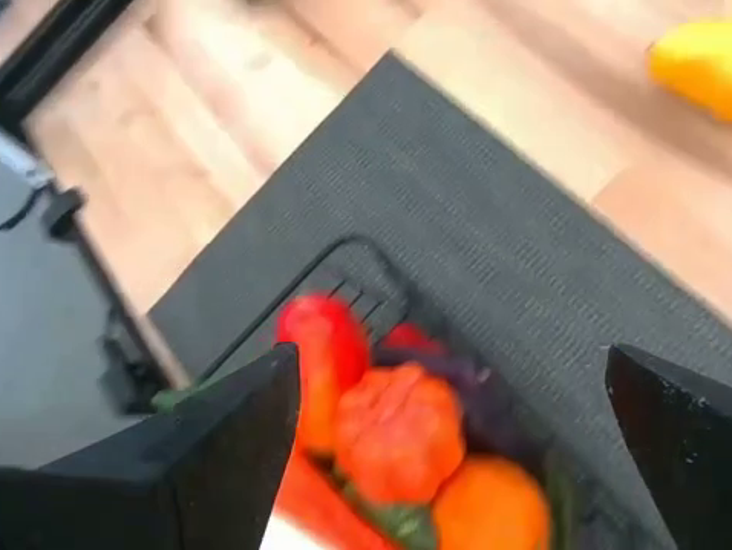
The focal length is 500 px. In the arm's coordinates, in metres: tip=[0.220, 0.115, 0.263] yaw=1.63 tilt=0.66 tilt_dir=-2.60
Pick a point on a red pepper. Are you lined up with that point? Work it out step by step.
Red pepper: at (320, 327)
Going straight down, the gripper lands at: (556, 377)
Offset right in the image ≈ -0.126 m
Offset up in the image ≈ 0.028 m
Image right, in the arm's axes = (cos(yaw), sin(yaw)) = (cos(1.63), sin(1.63)) = (-0.059, 0.998)
Image up, in the arm's axes = (-sin(yaw), cos(yaw)) = (-0.998, -0.059)
Move = offset right * image right + offset up * image up = -0.126 * (-0.059, 0.998) + 0.028 * (-0.998, -0.059) = (-0.021, -0.127) m
New position = tip + move = (0.220, 0.115) + (-0.021, -0.127) = (0.199, -0.012) m
Distance to move = sqrt((-0.021)^2 + (-0.127)^2) = 0.129 m
Lined up (within 0.02 m)? 0.129 >= 0.02, so no
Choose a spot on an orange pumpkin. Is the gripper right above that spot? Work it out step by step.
Orange pumpkin: at (398, 412)
Going straight down, the gripper lands at: (556, 377)
Offset right in the image ≈ -0.073 m
Offset up in the image ≈ -0.021 m
Image right, in the arm's axes = (cos(yaw), sin(yaw)) = (cos(1.63), sin(1.63)) = (-0.059, 0.998)
Image up, in the arm's axes = (-sin(yaw), cos(yaw)) = (-0.998, -0.059)
Move = offset right * image right + offset up * image up = -0.073 * (-0.059, 0.998) + (-0.021) * (-0.998, -0.059) = (0.025, -0.072) m
New position = tip + move = (0.220, 0.115) + (0.025, -0.072) = (0.245, 0.043) m
Distance to move = sqrt(0.025^2 + (-0.072)^2) = 0.076 m
Lined up (within 0.02 m)? 0.076 >= 0.02, so no
